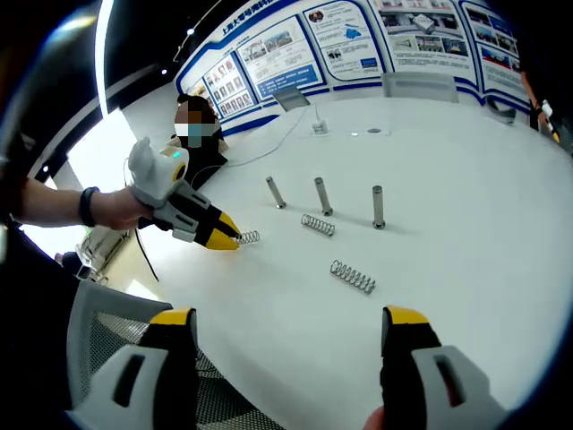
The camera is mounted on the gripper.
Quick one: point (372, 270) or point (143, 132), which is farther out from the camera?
Of point (143, 132) and point (372, 270), the more remote from the camera is point (143, 132).
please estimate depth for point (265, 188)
Seen from the camera, point (265, 188) lies at a depth of 39.8 centimetres.
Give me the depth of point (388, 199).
Relative to the camera, point (388, 199) sits at a depth of 24.9 centimetres.
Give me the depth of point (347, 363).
The z-distance from the camera to point (347, 363) is 12.4 centimetres.
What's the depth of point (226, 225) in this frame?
Seen from the camera, point (226, 225) lies at a depth of 26.9 centimetres.
